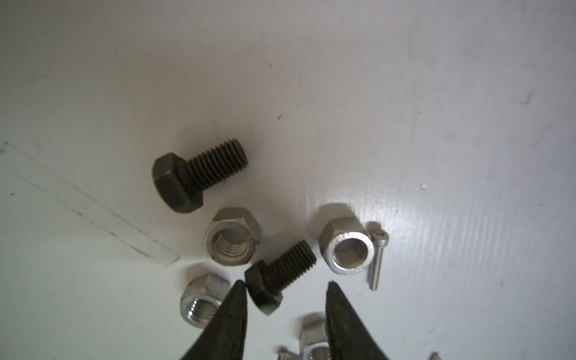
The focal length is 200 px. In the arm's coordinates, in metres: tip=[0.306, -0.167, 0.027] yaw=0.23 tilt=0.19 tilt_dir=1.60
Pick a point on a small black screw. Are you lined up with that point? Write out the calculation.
Small black screw: pixel (280, 274)
Where the gripper would land: (286, 290)
Offset right in the image ≈ -0.003 m
Offset up in the image ≈ 0.008 m
Image right, in the arm's axes = (cos(yaw), sin(yaw)) = (cos(0.23), sin(0.23)) = (0.974, 0.228)
Image up, in the arm's axes = (-sin(yaw), cos(yaw)) = (-0.228, 0.974)
Move = offset right × image right + offset up × image up = -0.003 × (0.974, 0.228) + 0.008 × (-0.228, 0.974) = (-0.005, 0.007) m
Goal = tip + move = (0.306, -0.167) + (-0.005, 0.007) = (0.301, -0.160) m
Distance to move = √((-0.005)² + 0.007²) = 0.009 m
Lined up (within 0.02 m)? 0.009 < 0.02, so yes
